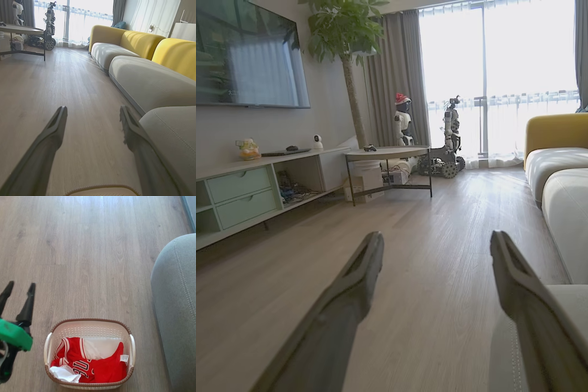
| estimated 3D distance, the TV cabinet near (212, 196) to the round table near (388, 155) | 1.21 meters. |
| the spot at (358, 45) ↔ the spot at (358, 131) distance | 0.89 meters. |
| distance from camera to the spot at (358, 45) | 2.93 meters. |
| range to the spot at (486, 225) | 1.67 meters. |
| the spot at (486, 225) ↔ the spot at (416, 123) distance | 2.53 meters. |
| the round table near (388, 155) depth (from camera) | 2.30 meters. |
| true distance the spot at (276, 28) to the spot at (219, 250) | 1.81 meters. |
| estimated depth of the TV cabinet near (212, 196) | 1.63 meters. |
